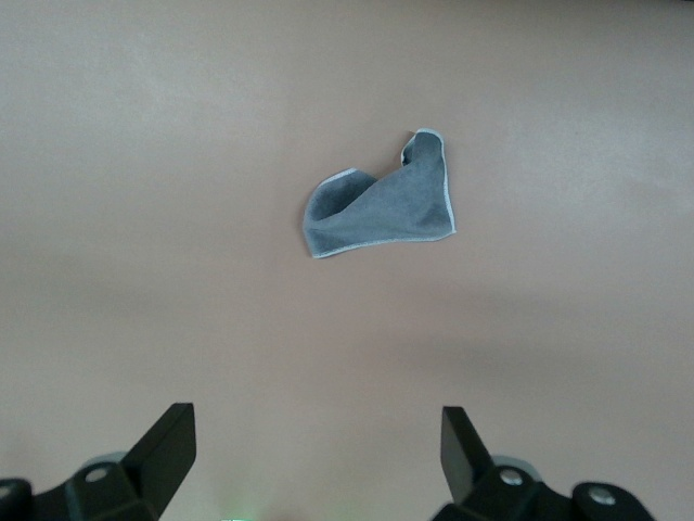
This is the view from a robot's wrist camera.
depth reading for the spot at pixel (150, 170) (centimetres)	55.9
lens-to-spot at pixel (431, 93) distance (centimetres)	54.6
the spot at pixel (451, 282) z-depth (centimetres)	59.9
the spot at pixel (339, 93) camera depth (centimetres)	54.4
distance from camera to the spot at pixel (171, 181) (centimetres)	56.2
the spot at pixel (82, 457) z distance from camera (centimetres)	64.4
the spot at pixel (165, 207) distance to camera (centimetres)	56.9
